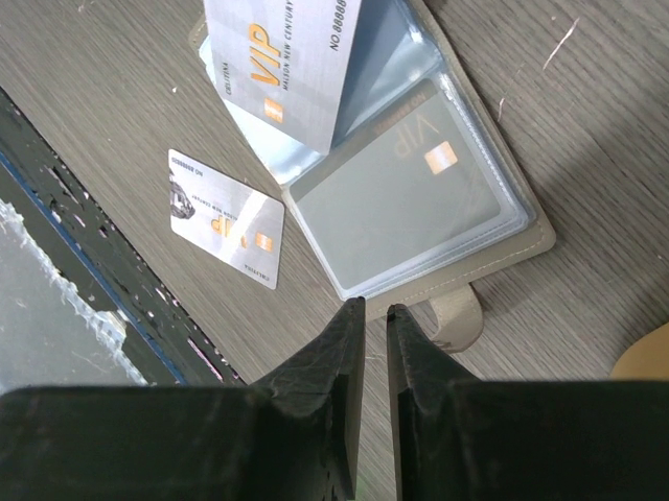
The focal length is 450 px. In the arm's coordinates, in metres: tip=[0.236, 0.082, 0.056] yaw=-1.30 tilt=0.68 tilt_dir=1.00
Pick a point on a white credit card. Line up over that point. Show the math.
White credit card: at (227, 218)
Going straight down, the gripper lands at: (423, 267)
Offset right in the image: about -0.123 m
Offset up in the image: about -0.002 m
Image right, in the arm's axes = (cos(yaw), sin(yaw)) = (cos(-1.30), sin(-1.30)) = (0.267, -0.964)
Image up, in the arm's axes = (-sin(yaw), cos(yaw)) = (0.964, 0.267)
Move = offset right * image right + offset up * image up = -0.123 * (0.267, -0.964) + (-0.002) * (0.964, 0.267) = (-0.035, 0.118) m
New position = tip + move = (0.236, 0.082) + (-0.035, 0.118) = (0.201, 0.200) m
Length of the move = sqrt((-0.035)^2 + 0.118^2) = 0.123 m
Already lined up (within 0.02 m)? 0.123 >= 0.02, so no
